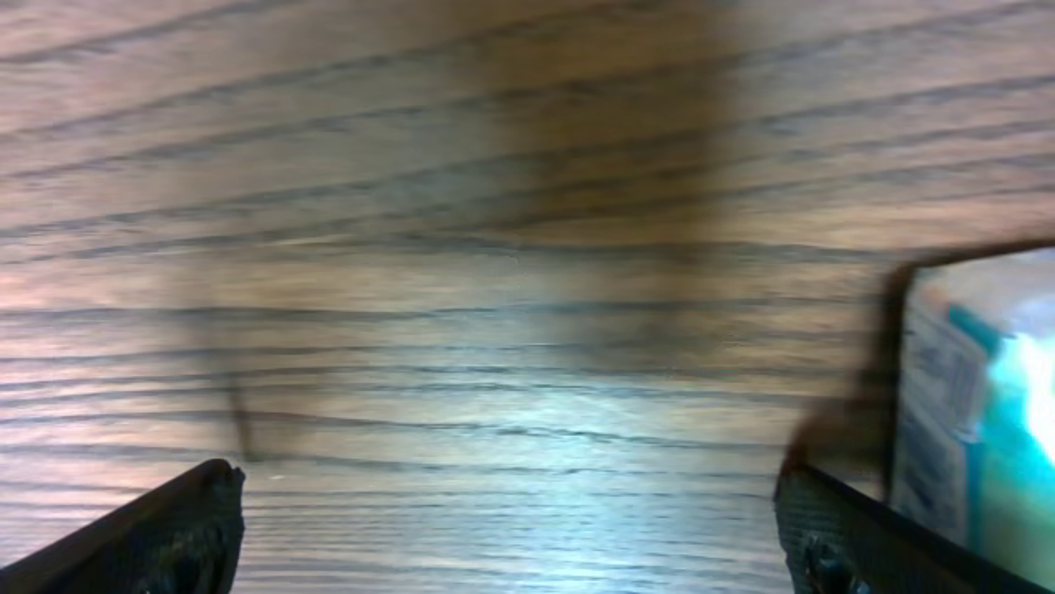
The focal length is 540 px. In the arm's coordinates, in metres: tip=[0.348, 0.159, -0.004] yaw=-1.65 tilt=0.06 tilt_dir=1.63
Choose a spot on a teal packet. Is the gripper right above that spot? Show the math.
Teal packet: pixel (973, 485)
Where the gripper would land: (523, 472)
Offset right in the image: about 0.061 m
Offset up in the image: about 0.019 m (measured parallel to the ground, though from here the point appears below the landing spot)
Image right, in the arm's axes = (cos(yaw), sin(yaw)) = (cos(-1.65), sin(-1.65)) = (-0.079, -0.997)
Image up, in the arm's axes = (-sin(yaw), cos(yaw)) = (0.997, -0.079)
Move = offset right * image right + offset up * image up = 0.061 * (-0.079, -0.997) + 0.019 * (0.997, -0.079) = (0.014, -0.062) m
Target = tip + move = (0.348, 0.159) + (0.014, -0.062) = (0.362, 0.097) m
Length of the move = sqrt(0.014^2 + (-0.062)^2) = 0.064 m
Lined up (within 0.02 m)? 0.064 >= 0.02, so no
